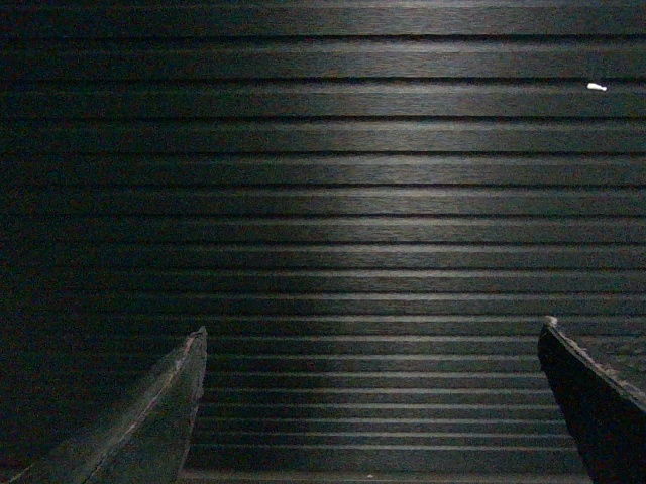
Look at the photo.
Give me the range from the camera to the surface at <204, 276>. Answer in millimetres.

The surface at <204, 276> has a depth from the camera of 317mm.

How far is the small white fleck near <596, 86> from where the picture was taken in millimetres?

The z-distance from the camera to the small white fleck near <596, 86> is 243mm.

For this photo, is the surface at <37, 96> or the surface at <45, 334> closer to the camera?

Comparing the surface at <37, 96> with the surface at <45, 334>, the nearer to the camera is the surface at <37, 96>.

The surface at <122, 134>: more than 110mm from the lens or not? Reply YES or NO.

YES

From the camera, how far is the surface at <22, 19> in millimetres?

From where the picture was taken, the surface at <22, 19> is about 231mm away.

